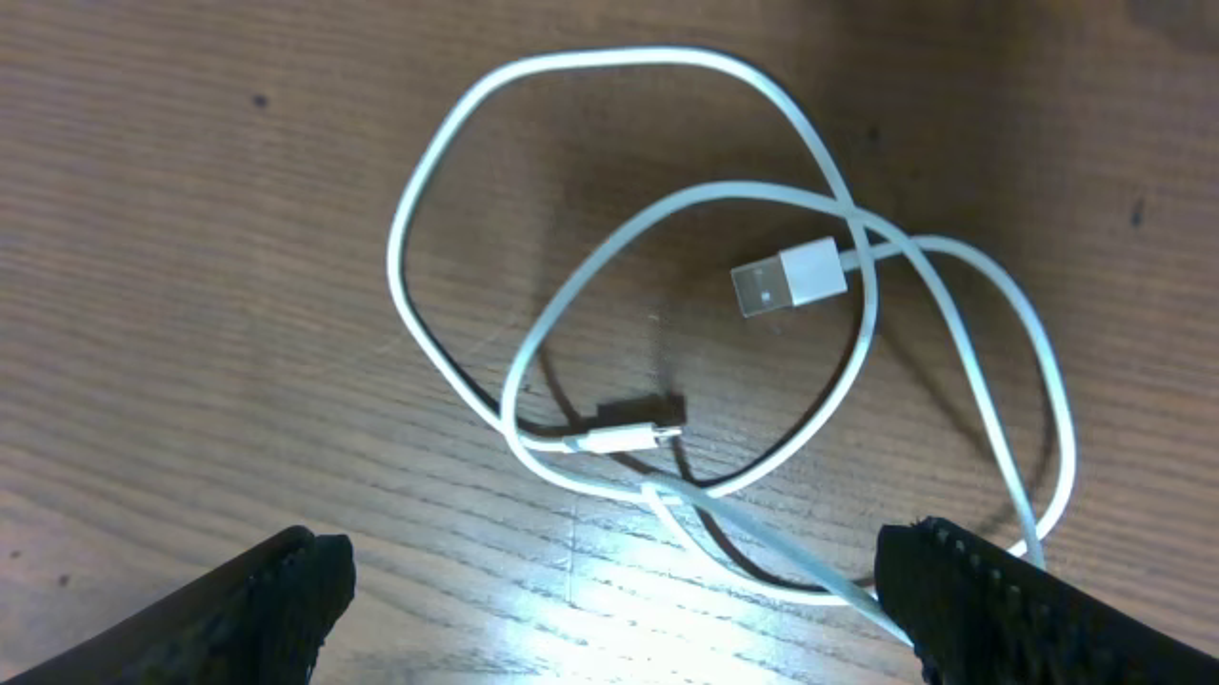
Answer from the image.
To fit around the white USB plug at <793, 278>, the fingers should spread fourteen millimetres.
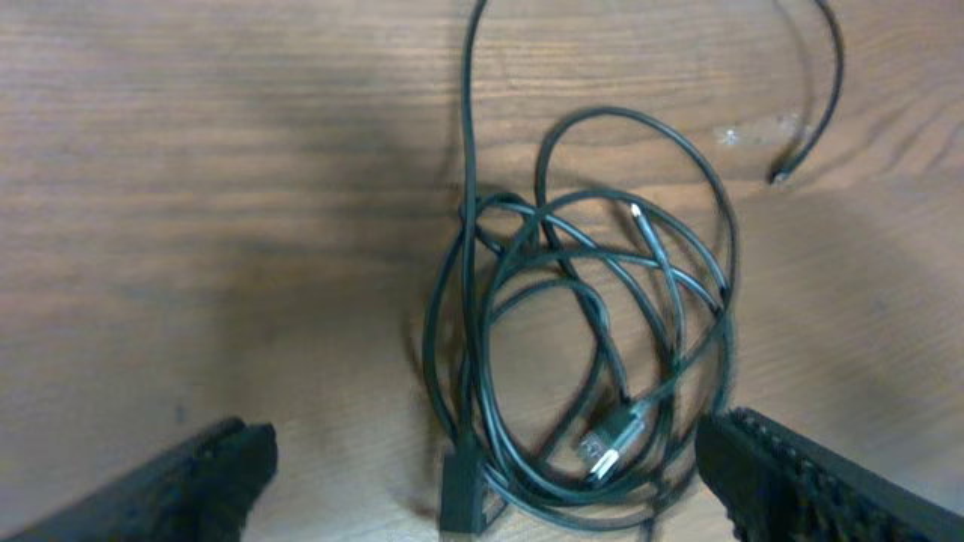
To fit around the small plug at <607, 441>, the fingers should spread fifteen millimetres.
